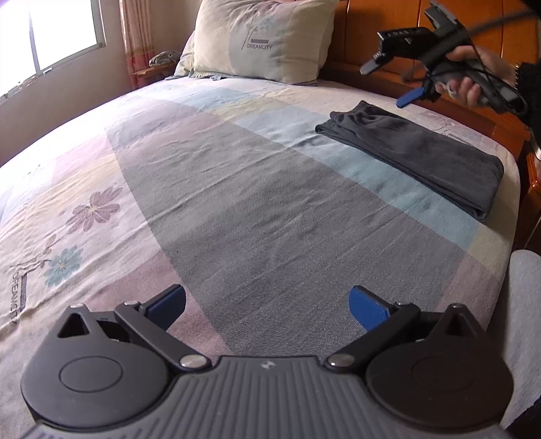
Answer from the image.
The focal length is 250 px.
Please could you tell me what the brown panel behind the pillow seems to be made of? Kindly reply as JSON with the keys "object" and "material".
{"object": "brown panel behind the pillow", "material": "wood"}
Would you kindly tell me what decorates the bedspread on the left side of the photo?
It has flower motifs on pastel-coloured patches.
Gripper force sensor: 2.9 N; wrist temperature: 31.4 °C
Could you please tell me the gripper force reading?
It is 2.9 N.
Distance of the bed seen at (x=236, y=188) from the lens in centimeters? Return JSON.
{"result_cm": 31.4}
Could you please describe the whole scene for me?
The view looks across a bed with a pastel, patchwork-style cover, with a pale pillow at the far end and a dark grey piece of clothing or cloth lying to the right. Black gripper fingers fill the bottom edge, and another dark gripper device with a hand beside it reaches in from the upper right. A bright window and a curtain are visible at the upper left.
